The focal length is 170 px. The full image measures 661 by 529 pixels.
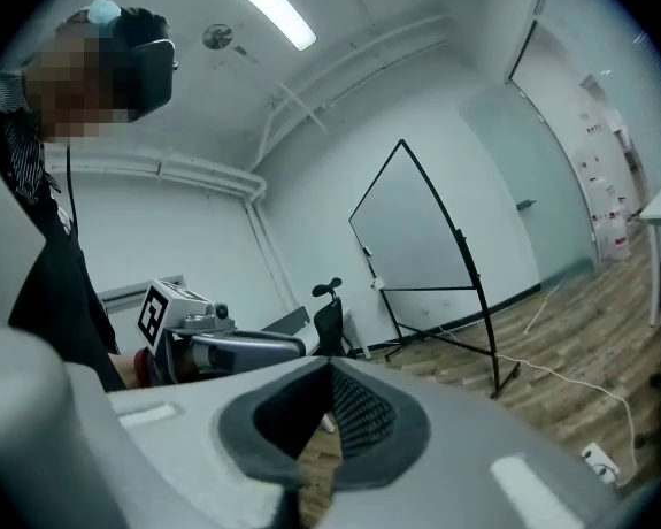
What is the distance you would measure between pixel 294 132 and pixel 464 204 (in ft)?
6.963

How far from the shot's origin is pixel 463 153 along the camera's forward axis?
1302 mm

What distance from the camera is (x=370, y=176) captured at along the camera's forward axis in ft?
5.394

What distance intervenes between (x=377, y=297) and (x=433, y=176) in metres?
1.346

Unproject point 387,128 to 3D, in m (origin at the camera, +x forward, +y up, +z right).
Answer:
(1.524, 1.434, 0.601)

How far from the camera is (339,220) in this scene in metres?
1.822

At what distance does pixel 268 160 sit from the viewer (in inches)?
83.13

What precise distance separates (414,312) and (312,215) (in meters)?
1.520

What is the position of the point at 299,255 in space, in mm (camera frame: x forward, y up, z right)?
(2050, 104, -370)

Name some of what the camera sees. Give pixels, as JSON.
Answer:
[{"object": "power strip", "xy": [599, 462]}, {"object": "white cable", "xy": [570, 381]}]

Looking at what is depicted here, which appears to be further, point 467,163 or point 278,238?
point 278,238

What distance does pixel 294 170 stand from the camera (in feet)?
6.481

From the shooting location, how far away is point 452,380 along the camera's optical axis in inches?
37.86

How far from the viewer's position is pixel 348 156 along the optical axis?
1.707 meters

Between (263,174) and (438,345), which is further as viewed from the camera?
(263,174)

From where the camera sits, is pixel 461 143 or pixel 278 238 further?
pixel 278 238

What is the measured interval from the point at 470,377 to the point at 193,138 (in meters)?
3.644

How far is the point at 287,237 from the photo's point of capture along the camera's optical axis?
2093 millimetres
